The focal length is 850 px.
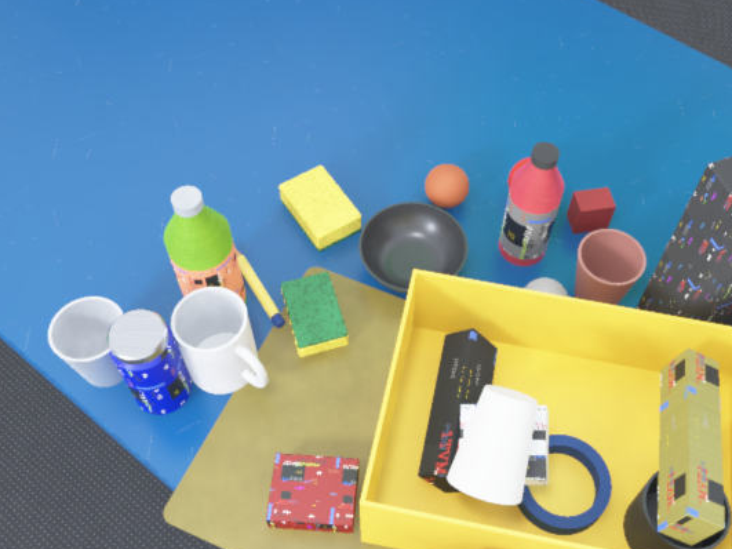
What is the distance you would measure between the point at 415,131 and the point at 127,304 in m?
0.448

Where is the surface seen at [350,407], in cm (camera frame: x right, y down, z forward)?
(-1.6, 14.9, 95.9)

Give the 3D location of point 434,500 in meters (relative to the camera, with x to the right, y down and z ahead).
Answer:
(0.073, 0.237, 0.897)

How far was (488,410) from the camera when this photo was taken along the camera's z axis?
77.2cm

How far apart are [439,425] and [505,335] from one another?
5.92 inches

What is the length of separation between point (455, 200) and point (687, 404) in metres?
0.394

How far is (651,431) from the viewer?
3.066 ft

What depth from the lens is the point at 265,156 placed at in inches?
45.60

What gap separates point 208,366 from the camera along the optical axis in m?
0.912

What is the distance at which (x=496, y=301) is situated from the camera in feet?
3.030

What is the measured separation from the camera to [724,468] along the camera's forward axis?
0.910 meters

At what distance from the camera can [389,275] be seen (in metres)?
1.048

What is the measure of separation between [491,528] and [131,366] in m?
0.382

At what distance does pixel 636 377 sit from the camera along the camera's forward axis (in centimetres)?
97.0

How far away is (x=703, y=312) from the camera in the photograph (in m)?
0.933

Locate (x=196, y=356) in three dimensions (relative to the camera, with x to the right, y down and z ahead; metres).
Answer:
(-0.175, 0.085, 0.897)
